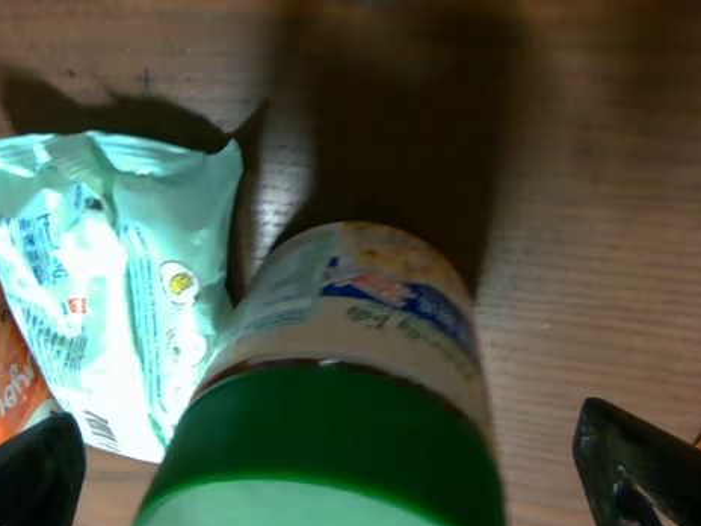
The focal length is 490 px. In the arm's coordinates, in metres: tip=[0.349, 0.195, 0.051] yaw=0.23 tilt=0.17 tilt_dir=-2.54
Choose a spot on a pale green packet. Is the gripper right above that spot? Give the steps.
Pale green packet: at (100, 206)
Spot straight below the gripper: (352, 290)
Error right in the picture ≈ -0.064 m
Error up in the picture ≈ 0.031 m
Picture right, in the arm's axes = (cos(yaw), sin(yaw)) = (cos(0.23), sin(0.23)) = (0.974, 0.228)
Picture up, in the arm's axes = (-sin(yaw), cos(yaw)) = (-0.228, 0.974)
Move = error right * picture right + error up * picture up = -0.064 * (0.974, 0.228) + 0.031 * (-0.228, 0.974) = (-0.069, 0.016) m
Target = tip + move = (0.349, 0.195) + (-0.069, 0.016) = (0.280, 0.211) m
Distance to move = sqrt((-0.069)^2 + 0.016^2) = 0.071 m
Lined up (within 0.02 m)? 0.071 >= 0.02, so no
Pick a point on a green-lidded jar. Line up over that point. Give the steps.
Green-lidded jar: at (331, 451)
Spot straight below the gripper: (352, 290)
Error right in the picture ≈ 0.005 m (measured in the arm's xy plane; from this camera angle, the point appears left of the landing spot)
Error up in the picture ≈ 0.019 m (measured in the arm's xy plane; from this camera angle, the point appears below the landing spot)
Picture right, in the arm's axes = (cos(yaw), sin(yaw)) = (cos(0.23), sin(0.23)) = (0.974, 0.228)
Picture up, in the arm's axes = (-sin(yaw), cos(yaw)) = (-0.228, 0.974)
Move = error right * picture right + error up * picture up = 0.005 * (0.974, 0.228) + 0.019 * (-0.228, 0.974) = (0.001, 0.020) m
Target = tip + move = (0.349, 0.195) + (0.001, 0.020) = (0.350, 0.215) m
Distance to move = sqrt(0.001^2 + 0.020^2) = 0.02002 m
Already lined up (within 0.02 m)? 0.02002 >= 0.02, so no
